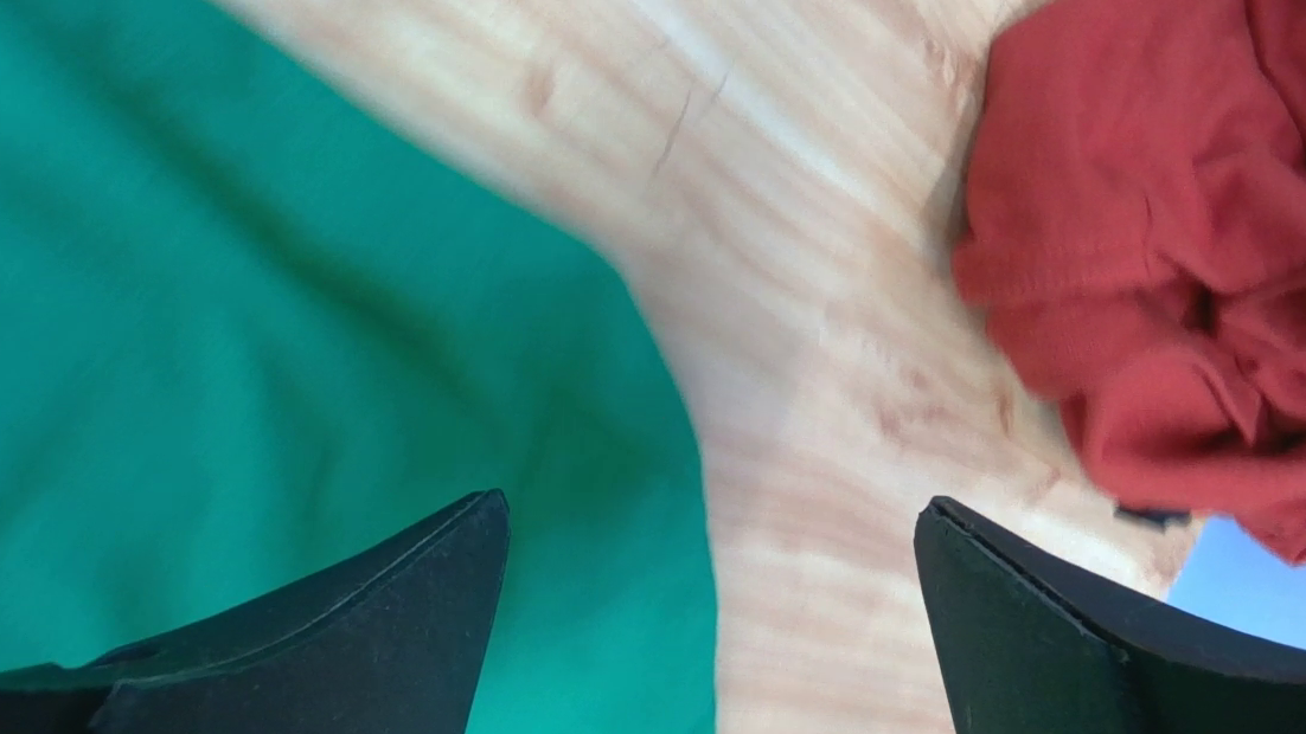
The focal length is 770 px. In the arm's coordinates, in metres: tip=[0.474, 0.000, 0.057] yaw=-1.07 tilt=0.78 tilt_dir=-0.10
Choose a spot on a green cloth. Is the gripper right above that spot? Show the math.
Green cloth: at (298, 345)
Spot straight below the gripper: (635, 461)
Gap right in the picture ~ -0.067 m
Gap up in the picture ~ 0.033 m
Picture right, in the arm's axes = (cos(yaw), sin(yaw)) = (cos(-1.07), sin(-1.07)) = (0.480, -0.877)
Picture up, in the arm's axes = (-sin(yaw), cos(yaw)) = (0.877, 0.480)
Move = gap right * picture right + gap up * picture up = -0.067 * (0.480, -0.877) + 0.033 * (0.877, 0.480) = (-0.003, 0.075) m
Target = tip + move = (0.474, 0.000) + (-0.003, 0.075) = (0.471, 0.075) m
Length of the move = sqrt((-0.003)**2 + 0.075**2) = 0.075 m
Lined up (within 0.02 m)? 0.075 >= 0.02, so no
